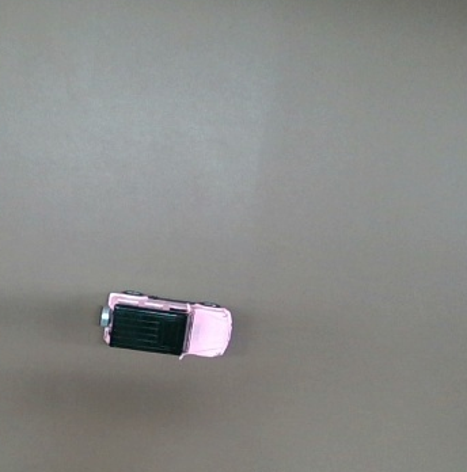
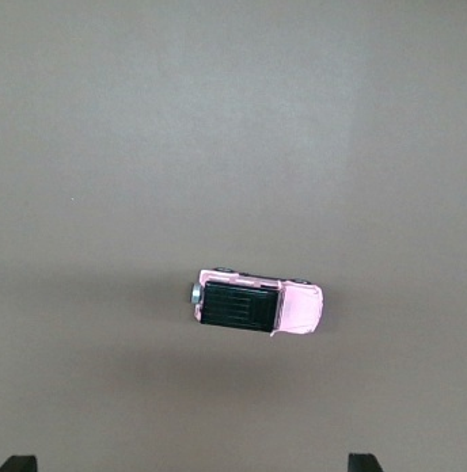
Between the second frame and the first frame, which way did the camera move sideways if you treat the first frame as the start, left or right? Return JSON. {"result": "left"}
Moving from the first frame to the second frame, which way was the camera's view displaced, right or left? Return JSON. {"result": "left"}
